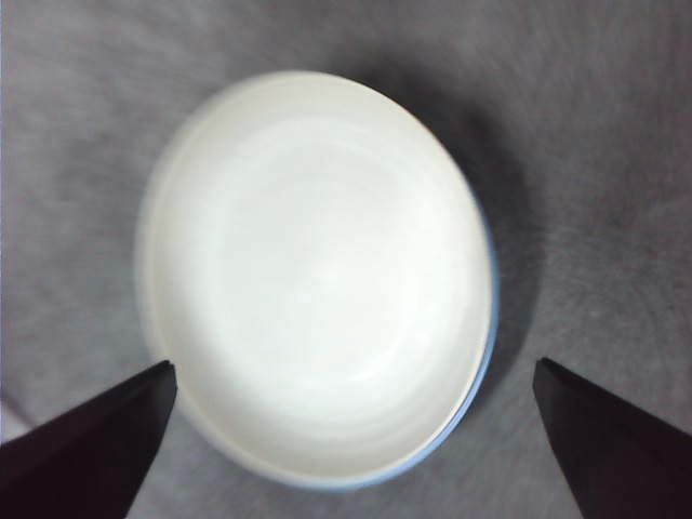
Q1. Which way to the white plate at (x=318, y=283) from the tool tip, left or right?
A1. Left

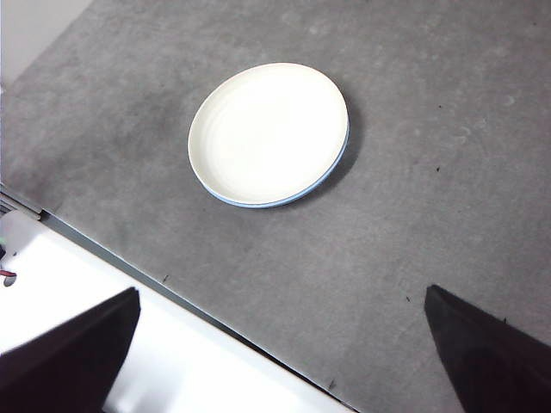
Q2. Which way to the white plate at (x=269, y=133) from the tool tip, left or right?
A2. Left

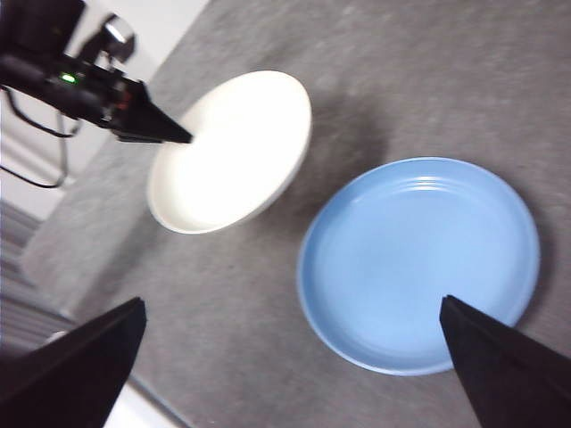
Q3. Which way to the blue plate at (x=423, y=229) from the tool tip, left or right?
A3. Right

